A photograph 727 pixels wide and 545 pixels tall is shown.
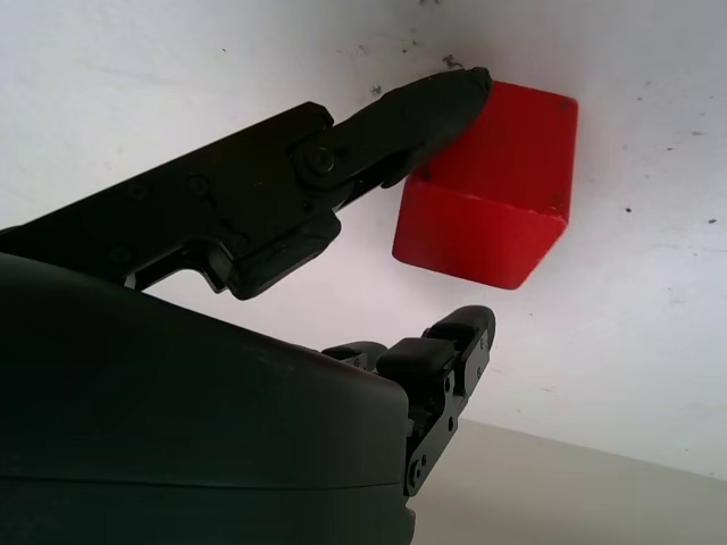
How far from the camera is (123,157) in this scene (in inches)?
9.57

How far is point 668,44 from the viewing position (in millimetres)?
120

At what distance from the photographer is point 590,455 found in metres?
0.55

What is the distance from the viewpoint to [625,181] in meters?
0.17

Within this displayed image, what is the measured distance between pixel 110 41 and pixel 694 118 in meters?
0.21

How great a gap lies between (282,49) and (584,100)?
0.338ft

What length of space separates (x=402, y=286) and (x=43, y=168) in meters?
0.24

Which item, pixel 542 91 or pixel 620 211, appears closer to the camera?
pixel 542 91

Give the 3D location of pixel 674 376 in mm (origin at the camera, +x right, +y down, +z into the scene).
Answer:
(208, 71, 305)

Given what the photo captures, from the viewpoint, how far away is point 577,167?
0.17 m

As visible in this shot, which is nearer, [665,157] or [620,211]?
[665,157]

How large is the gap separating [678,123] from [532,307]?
0.484 feet

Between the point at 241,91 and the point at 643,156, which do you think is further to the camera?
the point at 241,91

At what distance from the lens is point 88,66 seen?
0.19 meters

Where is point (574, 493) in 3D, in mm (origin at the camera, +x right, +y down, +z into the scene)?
(277, 302, 609)

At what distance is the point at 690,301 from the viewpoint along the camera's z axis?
22.0 centimetres

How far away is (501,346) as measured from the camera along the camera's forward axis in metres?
0.34
